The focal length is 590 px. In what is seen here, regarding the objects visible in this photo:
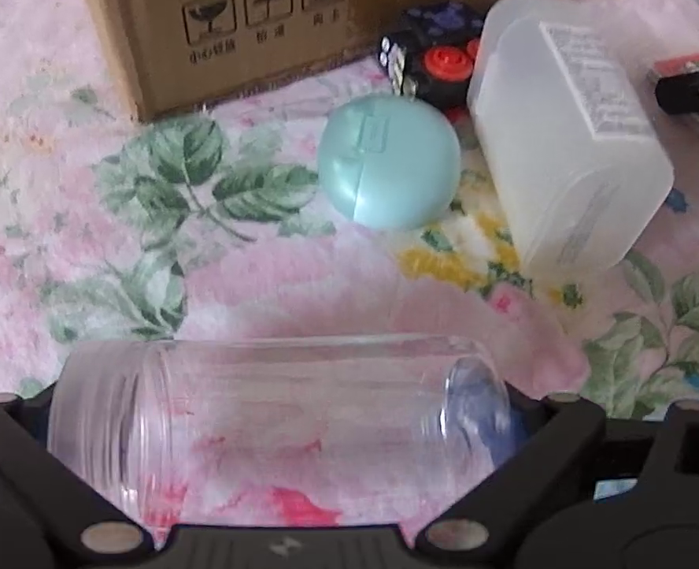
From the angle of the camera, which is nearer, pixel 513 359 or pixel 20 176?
pixel 513 359

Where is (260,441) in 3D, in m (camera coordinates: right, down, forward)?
(-0.022, 0.040, 0.143)

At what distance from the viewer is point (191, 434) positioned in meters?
0.141

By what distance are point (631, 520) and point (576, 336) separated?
5.36 inches

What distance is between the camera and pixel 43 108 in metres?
0.221

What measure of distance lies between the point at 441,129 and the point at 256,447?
0.422 ft

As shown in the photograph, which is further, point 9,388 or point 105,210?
point 105,210

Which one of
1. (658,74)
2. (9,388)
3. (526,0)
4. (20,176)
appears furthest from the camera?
(658,74)

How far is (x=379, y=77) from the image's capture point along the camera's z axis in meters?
0.248

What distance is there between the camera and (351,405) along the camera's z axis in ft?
0.478

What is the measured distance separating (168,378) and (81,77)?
17.4 cm

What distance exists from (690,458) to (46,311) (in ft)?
0.614

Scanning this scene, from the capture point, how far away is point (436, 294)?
196mm

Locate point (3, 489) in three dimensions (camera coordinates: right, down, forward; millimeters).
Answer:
(-48, 31, 70)

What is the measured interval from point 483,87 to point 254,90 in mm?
97

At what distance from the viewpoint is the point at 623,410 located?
0.582 feet

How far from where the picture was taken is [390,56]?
0.235m

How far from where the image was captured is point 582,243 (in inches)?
7.10

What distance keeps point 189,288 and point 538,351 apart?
11.7cm

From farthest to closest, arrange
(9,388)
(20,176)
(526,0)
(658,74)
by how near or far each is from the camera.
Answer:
(658,74), (20,176), (526,0), (9,388)

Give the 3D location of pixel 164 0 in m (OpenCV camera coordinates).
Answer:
(-0.063, -0.099, 0.180)

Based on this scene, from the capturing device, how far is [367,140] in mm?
200

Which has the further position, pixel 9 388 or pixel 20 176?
pixel 20 176
